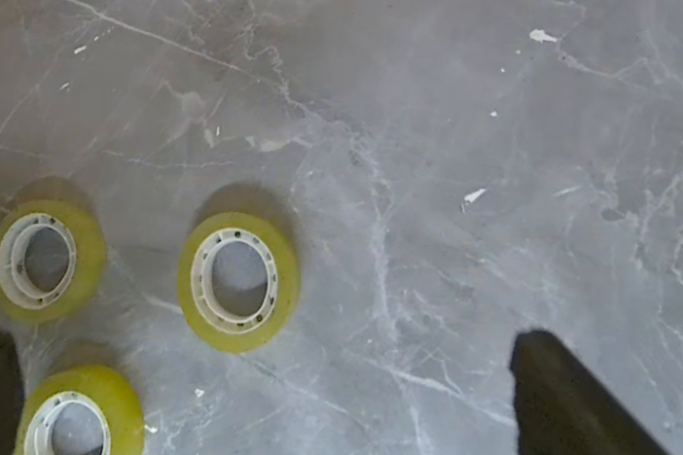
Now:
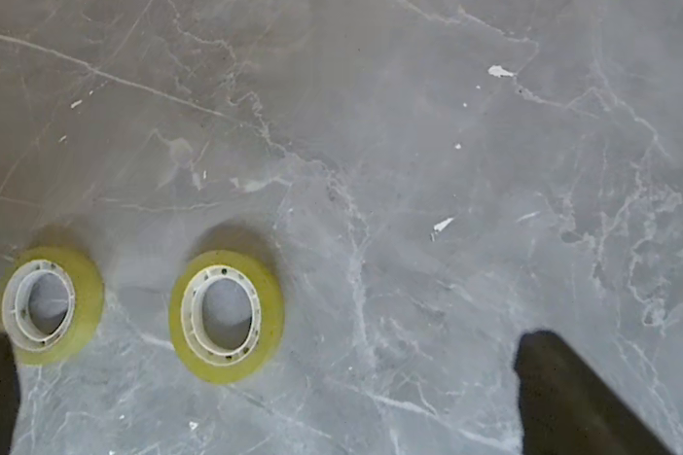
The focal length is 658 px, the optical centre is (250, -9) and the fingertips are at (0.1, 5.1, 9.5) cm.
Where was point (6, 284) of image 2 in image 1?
[1, 237]
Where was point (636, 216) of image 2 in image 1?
out of view
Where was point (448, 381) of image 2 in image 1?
[473, 360]
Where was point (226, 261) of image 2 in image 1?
[239, 223]
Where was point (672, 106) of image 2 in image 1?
out of view
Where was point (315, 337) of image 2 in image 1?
[333, 308]
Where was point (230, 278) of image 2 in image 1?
[243, 242]
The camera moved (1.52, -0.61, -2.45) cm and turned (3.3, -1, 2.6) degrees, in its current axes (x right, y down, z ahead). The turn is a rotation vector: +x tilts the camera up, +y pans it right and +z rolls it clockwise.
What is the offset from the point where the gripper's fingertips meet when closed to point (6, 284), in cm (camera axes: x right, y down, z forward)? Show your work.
In image 1: (1, 237)
Lens distortion: small
Without the rotation = (1, 237) rotated by (-3.3, 1, -2.6) degrees = (21, 291)
Disparity in x = 21 − 6 = 15 px
Pixels from centre = 21 − 250 = -229 px
Depth = (focal length × move right − pixels from centre × move ahead) / disparity = (658 × 1.52 − (-229) × (-2.45)) / 15 = (1000.16 − 561.05) / 15 = 439.11 / 15 = 29.3 cm
Right of the camera ≈ -10.9 cm
Down from the camera ≈ 12.2 cm
Offset = (right, down, depth) − fingertips = (-10.9, 12.2, 29.3) − (0.1, 5.1, 9.5) = (-11.0, 7.1, 19.8) cm
If I closed now, would that point be between the fingertips? no
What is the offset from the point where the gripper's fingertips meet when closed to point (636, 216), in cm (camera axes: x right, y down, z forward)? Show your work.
In image 1: out of view, so can't triangulate
Depth by eye ≈ 26.3 cm
Right of the camera ≈ 15.4 cm
Down from the camera ≈ 8.4 cm
Offset = (right, down, depth) − fingertips = (15.4, 8.4, 26.3) − (0.1, 5.1, 9.5) = (15.3, 3.3, 16.8) cm
If I closed now, would that point be between the fingertips? no
